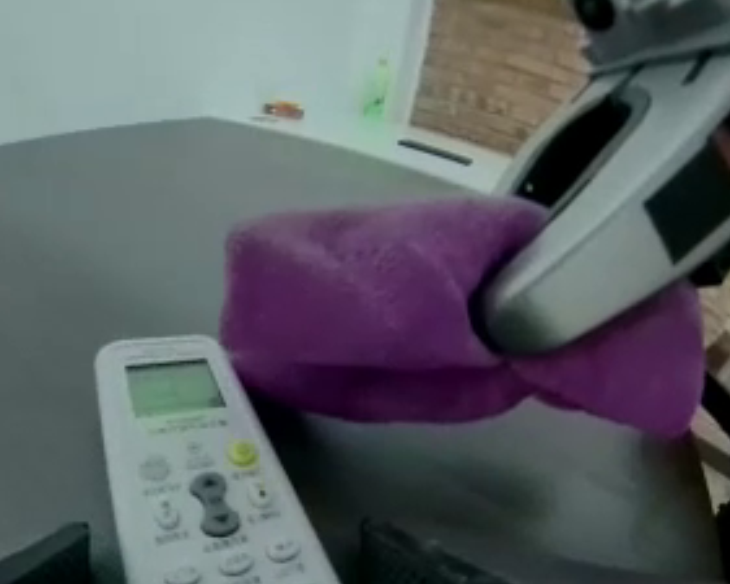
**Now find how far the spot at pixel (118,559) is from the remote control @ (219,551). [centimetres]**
4.3 cm.

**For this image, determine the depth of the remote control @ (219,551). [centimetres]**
6.6 cm.

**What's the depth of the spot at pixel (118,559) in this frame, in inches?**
3.0 in.

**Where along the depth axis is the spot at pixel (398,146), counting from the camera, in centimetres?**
88.9 cm.

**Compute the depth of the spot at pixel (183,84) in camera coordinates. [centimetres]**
69.6 cm.

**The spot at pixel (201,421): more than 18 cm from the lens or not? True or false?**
False.

